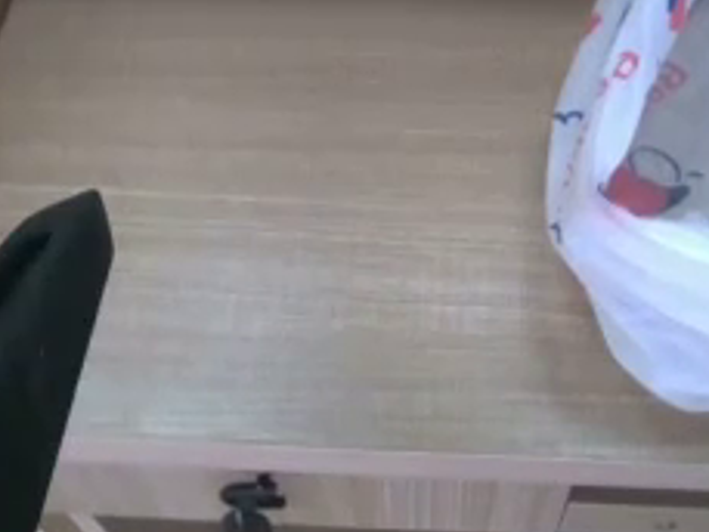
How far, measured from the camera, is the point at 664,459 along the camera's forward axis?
0.417 metres

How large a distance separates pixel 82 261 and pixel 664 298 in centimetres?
30.0

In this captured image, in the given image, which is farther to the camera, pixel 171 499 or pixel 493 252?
pixel 171 499

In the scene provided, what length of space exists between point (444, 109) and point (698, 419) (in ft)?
0.664

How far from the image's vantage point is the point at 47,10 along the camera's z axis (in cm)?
57.5

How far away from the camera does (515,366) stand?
1.452 feet

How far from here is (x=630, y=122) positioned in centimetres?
39.5

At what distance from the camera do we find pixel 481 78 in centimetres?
53.8

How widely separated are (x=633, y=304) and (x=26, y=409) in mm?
324

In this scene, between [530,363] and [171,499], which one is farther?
[171,499]

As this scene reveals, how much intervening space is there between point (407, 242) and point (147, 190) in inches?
5.13

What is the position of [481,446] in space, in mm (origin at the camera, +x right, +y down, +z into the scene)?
(53, 75, 421)

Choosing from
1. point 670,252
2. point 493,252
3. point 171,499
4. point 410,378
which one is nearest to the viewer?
point 670,252

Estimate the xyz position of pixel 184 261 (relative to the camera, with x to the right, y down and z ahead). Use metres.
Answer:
(-0.078, -0.002, 0.479)

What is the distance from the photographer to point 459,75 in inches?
21.26

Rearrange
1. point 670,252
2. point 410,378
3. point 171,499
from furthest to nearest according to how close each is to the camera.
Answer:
point 171,499 > point 410,378 > point 670,252

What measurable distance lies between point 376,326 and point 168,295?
0.096m

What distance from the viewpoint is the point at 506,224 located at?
1.594 ft

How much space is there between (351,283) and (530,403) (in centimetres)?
9.9

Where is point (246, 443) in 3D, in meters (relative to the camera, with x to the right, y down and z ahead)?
(-0.044, 0.074, 0.427)

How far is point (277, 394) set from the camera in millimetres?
440

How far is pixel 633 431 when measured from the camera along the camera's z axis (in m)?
0.423

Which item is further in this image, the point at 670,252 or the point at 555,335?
the point at 555,335
